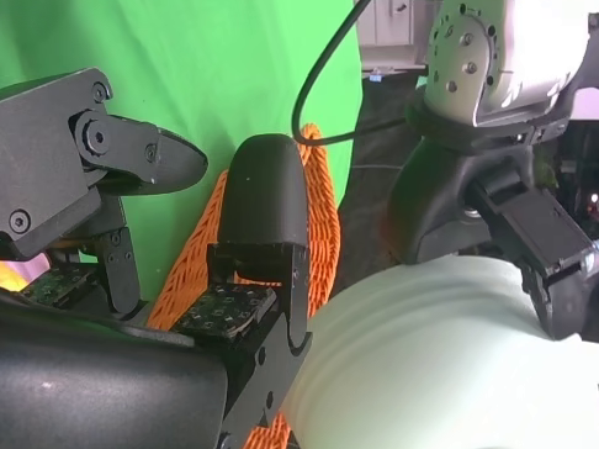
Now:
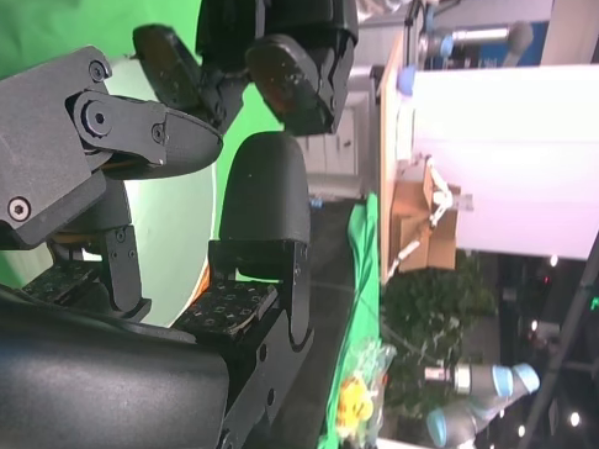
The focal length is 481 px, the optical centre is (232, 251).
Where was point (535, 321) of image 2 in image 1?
[595, 194]
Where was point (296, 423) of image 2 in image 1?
hidden
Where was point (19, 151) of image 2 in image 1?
moved
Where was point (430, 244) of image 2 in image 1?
hidden
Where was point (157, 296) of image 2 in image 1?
hidden
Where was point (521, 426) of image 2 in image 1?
hidden
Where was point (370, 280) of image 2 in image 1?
hidden
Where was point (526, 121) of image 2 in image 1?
out of view
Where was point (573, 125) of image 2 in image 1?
out of view
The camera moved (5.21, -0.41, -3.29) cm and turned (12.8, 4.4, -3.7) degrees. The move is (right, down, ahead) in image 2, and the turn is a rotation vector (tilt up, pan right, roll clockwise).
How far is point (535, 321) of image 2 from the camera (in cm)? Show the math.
In image 1: (595, 194)
Lens distortion: small
Corrected for the turn = (595, 194) rotated by (-12.8, -4.4, 3.7) degrees = (541, 323)
Shift in x = 541 - 535 = 6 px, too small to triangulate
Depth ≈ 512.8 cm
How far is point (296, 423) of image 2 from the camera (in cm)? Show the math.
In image 1: hidden, so can't triangulate
Depth ≈ 95.9 cm
